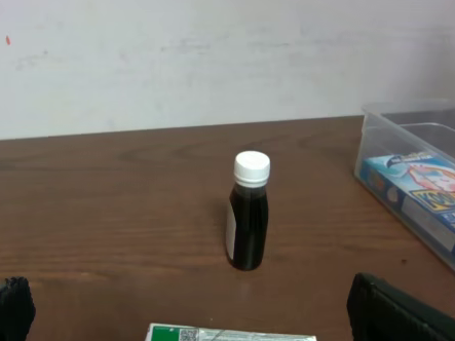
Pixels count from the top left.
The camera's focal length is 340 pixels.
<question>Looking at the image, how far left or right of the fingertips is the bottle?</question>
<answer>6 cm to the right</answer>
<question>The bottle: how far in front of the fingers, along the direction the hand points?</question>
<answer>About 18 cm</answer>
